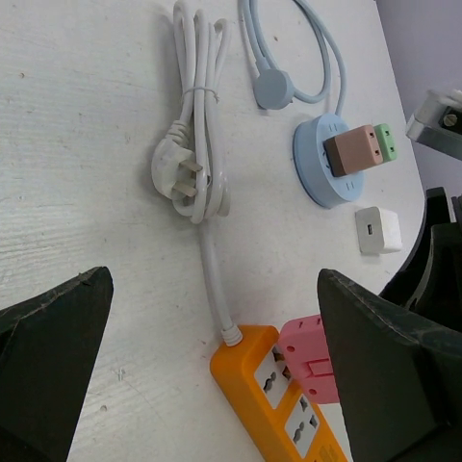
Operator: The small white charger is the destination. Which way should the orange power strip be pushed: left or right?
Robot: Right.
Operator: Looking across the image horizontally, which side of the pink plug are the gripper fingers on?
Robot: Left.
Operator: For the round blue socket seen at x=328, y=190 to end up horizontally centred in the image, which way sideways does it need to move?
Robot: Left.
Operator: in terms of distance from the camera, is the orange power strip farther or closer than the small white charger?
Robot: Closer.
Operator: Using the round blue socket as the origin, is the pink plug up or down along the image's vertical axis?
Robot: Down.
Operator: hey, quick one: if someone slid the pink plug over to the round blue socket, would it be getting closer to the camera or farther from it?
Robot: Farther.
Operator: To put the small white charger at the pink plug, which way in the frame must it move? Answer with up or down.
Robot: Down.
